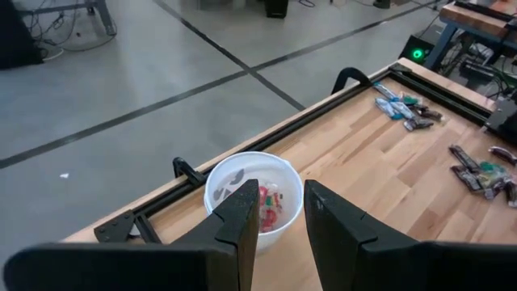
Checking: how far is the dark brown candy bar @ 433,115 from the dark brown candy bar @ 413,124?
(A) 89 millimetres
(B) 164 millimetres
A
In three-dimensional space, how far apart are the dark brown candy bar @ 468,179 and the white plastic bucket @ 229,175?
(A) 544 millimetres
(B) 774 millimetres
A
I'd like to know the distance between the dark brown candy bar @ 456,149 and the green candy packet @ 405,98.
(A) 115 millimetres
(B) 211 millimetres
B
